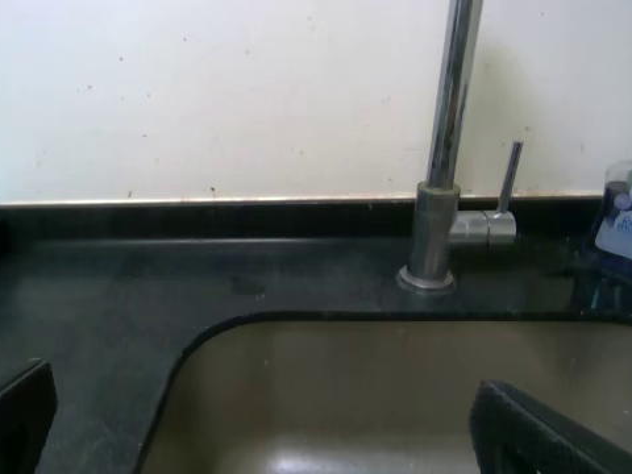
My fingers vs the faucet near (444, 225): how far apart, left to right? 161 millimetres to the right.
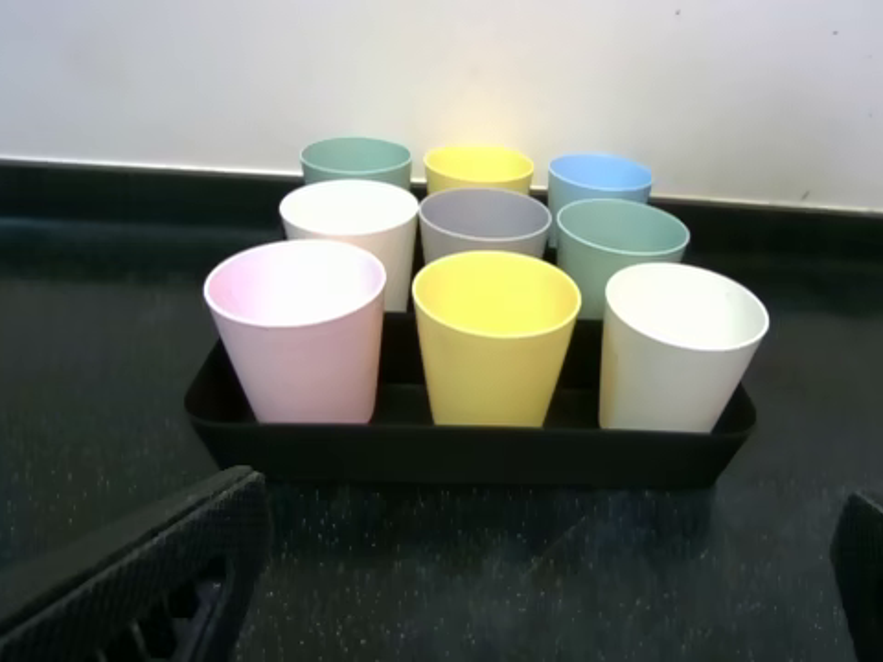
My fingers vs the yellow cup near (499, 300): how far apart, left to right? 24 millimetres to the left.
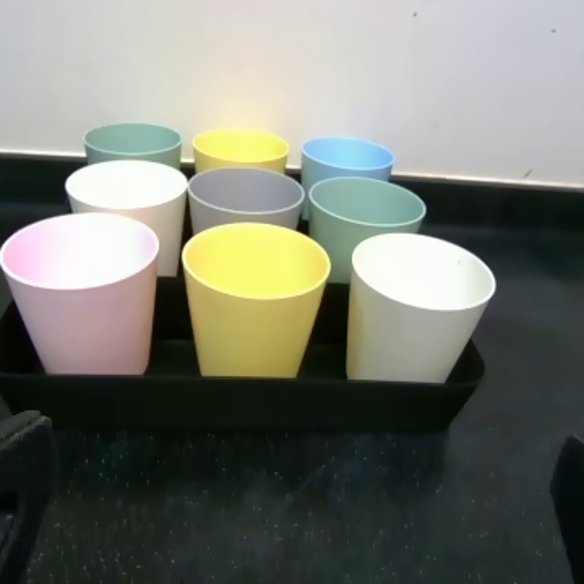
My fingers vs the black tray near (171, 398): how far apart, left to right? 63 millimetres to the left.
